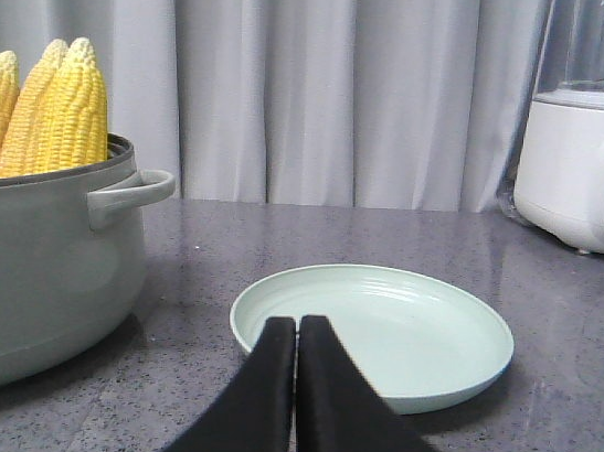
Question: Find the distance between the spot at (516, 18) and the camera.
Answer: It's about 71.7 centimetres away.

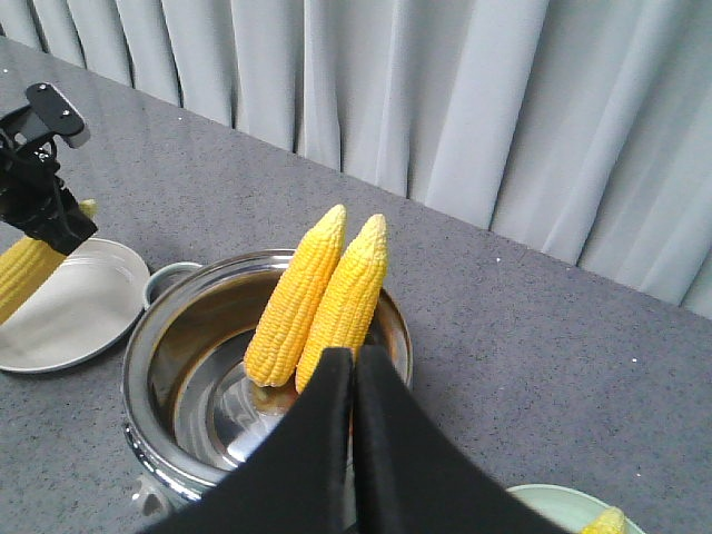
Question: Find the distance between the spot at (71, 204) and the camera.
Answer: It's about 52.8 centimetres away.

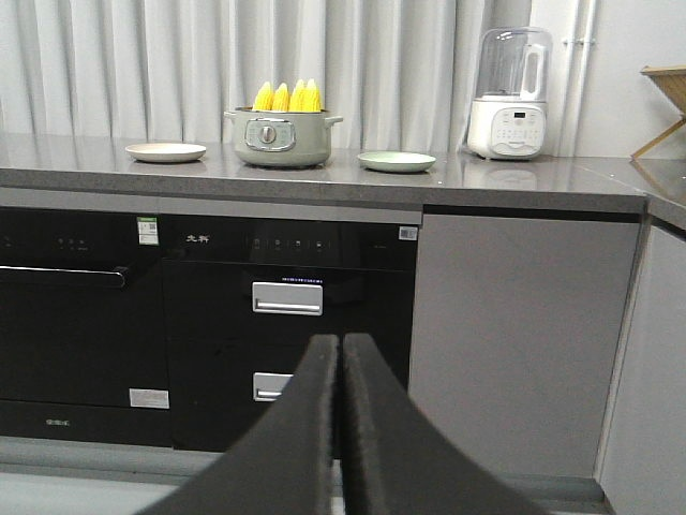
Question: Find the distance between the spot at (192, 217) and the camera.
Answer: It's about 120.1 centimetres away.

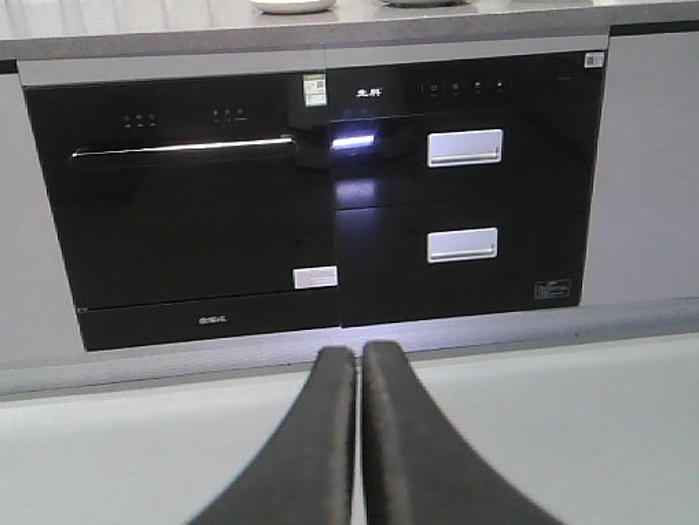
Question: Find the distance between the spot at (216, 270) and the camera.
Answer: It's about 152.8 centimetres away.

